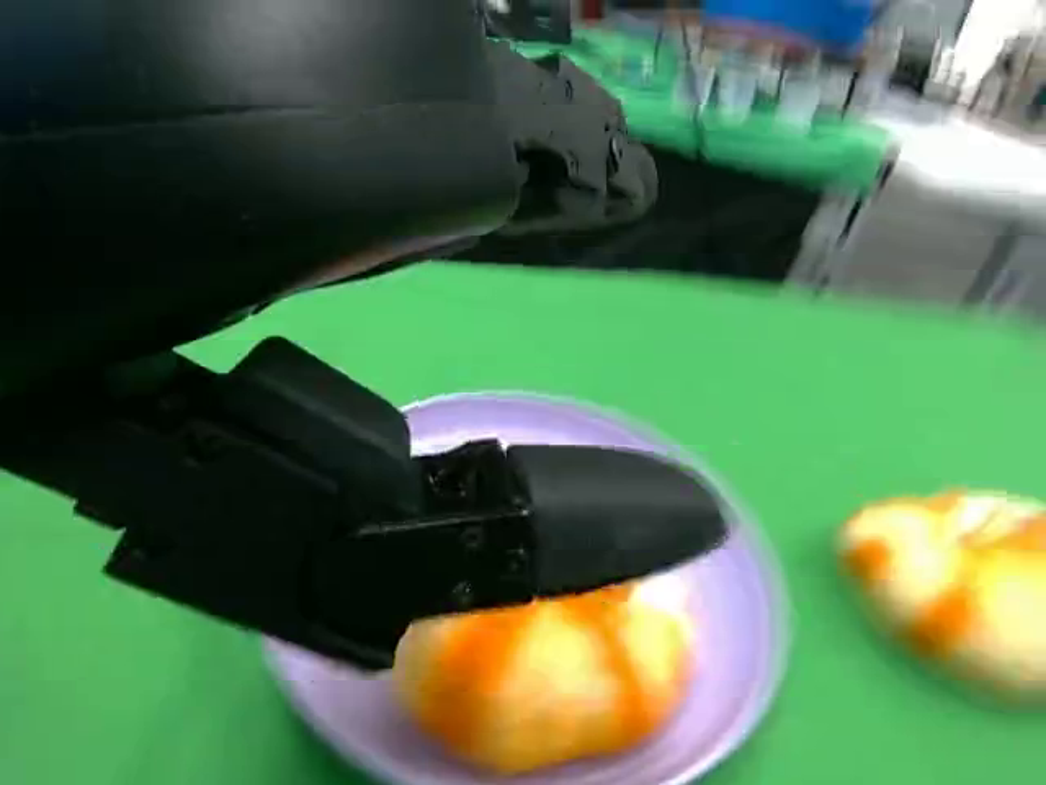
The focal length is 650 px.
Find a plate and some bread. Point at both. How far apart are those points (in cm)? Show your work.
Plate: pixel (746, 653), depth ≈ 23.3 cm
Bread: pixel (549, 679), depth ≈ 18.8 cm
Difference in the image plane ≈ 7.3 cm
Depth difference = 23.3 - 18.8 = 4.5 cm
Straight-line distance = √(difference in the image plane² + depth difference²) = √(7.3² + 4.5²) = 8.6 cm
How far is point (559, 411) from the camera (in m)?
0.331
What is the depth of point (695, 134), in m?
0.825
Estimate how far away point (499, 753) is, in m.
0.185
